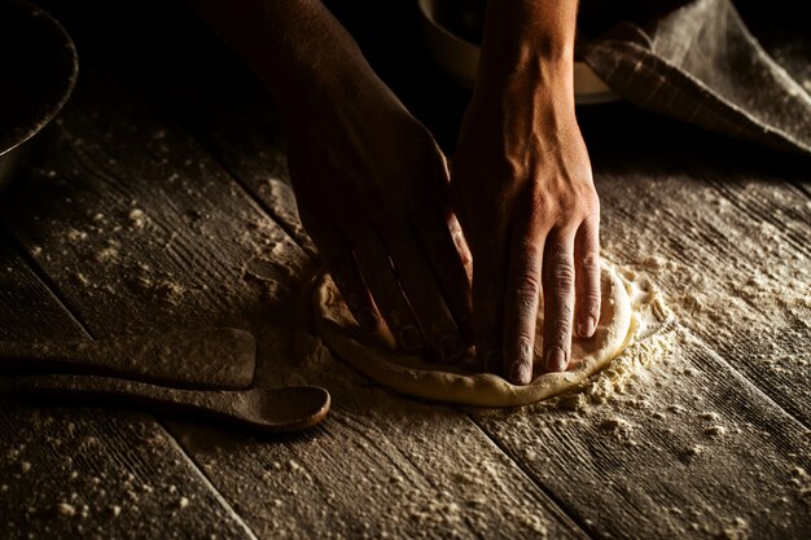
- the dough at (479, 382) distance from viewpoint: 906 mm.
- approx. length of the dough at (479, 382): 180 mm.
